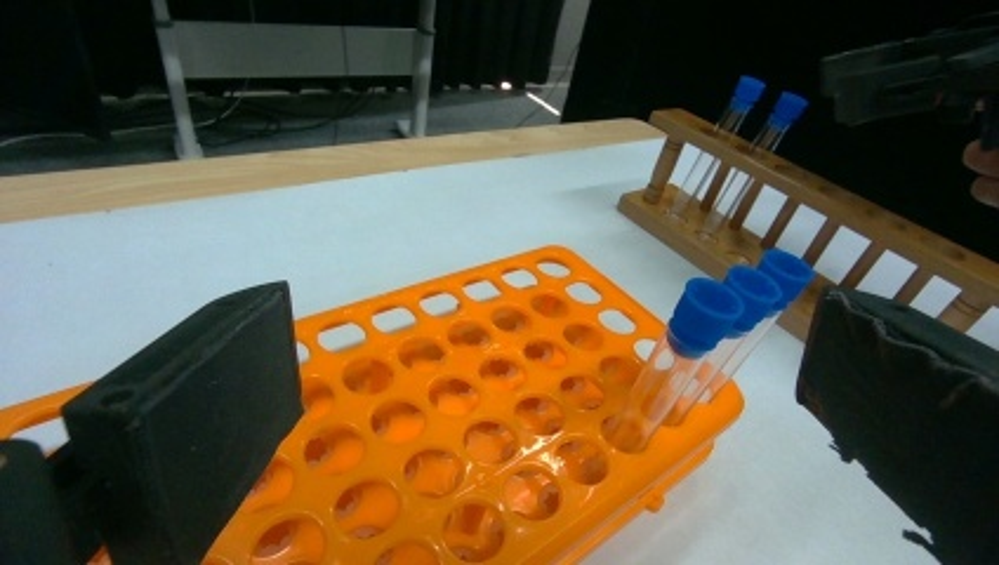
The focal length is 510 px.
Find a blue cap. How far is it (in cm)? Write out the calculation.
Pixel: (710, 307)
Edges: (677, 349), (722, 286)
Size in pixels = sqrt((722 - 677)**2 + (349 - 286)**2) = 77 px
Physical size ~ 2.2 cm
Distance from the camera = focal length * physical size / size in pixels = 510 * 2.2 / 77 = 14.6 cm
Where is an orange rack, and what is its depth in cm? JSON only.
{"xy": [446, 464], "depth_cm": 16.7}
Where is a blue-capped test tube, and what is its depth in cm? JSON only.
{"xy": [750, 88], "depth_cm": 33.3}
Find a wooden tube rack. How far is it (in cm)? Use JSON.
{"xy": [941, 260], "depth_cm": 26.4}
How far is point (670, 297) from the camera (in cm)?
34.4
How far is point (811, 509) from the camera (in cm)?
23.1
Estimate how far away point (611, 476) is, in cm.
17.0
